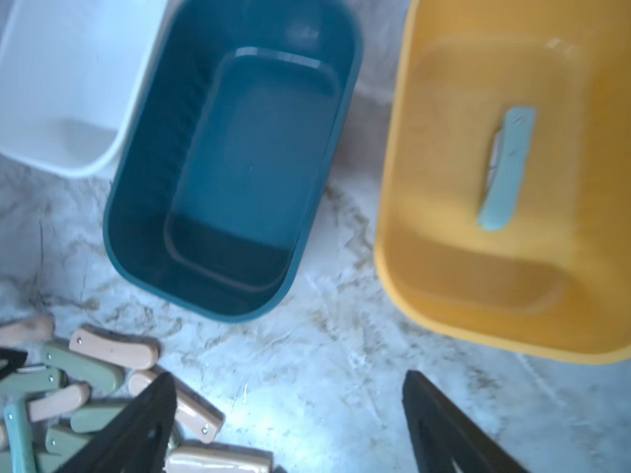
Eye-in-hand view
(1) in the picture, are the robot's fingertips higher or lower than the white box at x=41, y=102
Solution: The robot's fingertips are lower in the picture.
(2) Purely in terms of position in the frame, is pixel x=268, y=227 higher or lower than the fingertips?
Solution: Pixel x=268, y=227 is higher in the frame.
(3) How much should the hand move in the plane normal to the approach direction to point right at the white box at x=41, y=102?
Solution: It's 271 mm to the left and 79 mm up.
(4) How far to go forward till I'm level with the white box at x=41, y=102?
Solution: About 251 mm.
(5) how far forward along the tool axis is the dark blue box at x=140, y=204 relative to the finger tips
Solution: 158 mm ahead.
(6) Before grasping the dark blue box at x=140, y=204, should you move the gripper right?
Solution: no
